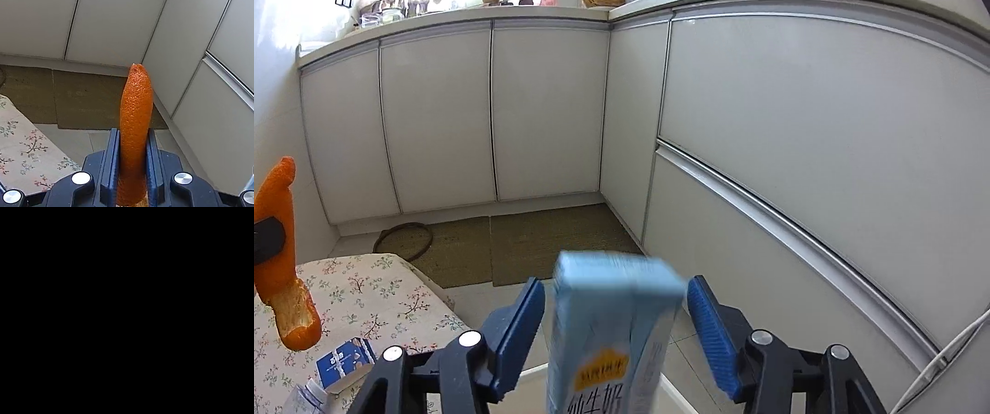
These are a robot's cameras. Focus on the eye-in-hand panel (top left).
Depth of the orange peel at column 135, row 119 from the viewer in cm? Answer in JSON.
Answer:
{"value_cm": 10.8}
Find the distance between point column 36, row 107 and the camera. (Unit: cm) Answer in JSON.
Answer:
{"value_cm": 84.1}
the depth at point column 115, row 6 in cm? Answer in JSON.
Answer:
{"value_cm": 91.7}
What's the camera's distance to point column 11, row 145 in cm? Answer in JSON.
Answer:
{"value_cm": 38.3}
Checking: how far is point column 77, row 161 from my camera right now in cm? Answer in JSON.
Answer:
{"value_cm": 71.9}
Depth of point column 25, row 5 from the viewer in cm? Answer in JSON.
Answer:
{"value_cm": 78.9}
